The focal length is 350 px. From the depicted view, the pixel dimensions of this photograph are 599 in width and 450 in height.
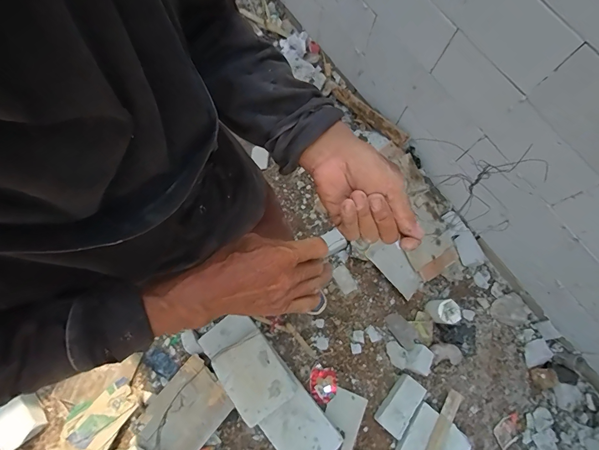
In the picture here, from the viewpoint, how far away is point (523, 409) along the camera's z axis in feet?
4.324

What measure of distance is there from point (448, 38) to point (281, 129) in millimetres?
953

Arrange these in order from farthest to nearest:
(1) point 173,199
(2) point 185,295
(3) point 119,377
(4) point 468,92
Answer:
(3) point 119,377, (4) point 468,92, (2) point 185,295, (1) point 173,199

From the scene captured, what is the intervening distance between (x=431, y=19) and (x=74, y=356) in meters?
1.224

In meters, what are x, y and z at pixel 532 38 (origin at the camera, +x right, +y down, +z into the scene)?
(0.582, -0.467, 0.867)

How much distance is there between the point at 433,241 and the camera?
4.668ft

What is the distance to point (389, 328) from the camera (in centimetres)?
133.4

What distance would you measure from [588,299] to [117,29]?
1.482m

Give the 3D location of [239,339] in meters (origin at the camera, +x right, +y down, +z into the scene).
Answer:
(-0.211, 0.403, 1.218)

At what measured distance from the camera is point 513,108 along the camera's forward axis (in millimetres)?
1009

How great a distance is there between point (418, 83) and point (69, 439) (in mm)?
1710

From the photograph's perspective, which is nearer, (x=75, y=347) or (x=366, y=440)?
(x=75, y=347)

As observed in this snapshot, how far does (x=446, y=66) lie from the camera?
3.660ft

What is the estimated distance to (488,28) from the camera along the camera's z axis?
941 millimetres

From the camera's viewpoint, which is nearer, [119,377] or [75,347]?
[75,347]

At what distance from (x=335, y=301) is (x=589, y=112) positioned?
957mm

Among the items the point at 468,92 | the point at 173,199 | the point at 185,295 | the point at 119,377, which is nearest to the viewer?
the point at 173,199

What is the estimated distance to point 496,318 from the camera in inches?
55.45

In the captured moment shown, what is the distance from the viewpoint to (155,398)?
48.08 inches

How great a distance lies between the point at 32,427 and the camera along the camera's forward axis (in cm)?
115.1

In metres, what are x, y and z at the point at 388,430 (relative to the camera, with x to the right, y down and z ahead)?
(0.309, 0.715, 1.209)

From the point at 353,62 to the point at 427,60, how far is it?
1.310 ft

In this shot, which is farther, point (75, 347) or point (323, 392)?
point (323, 392)
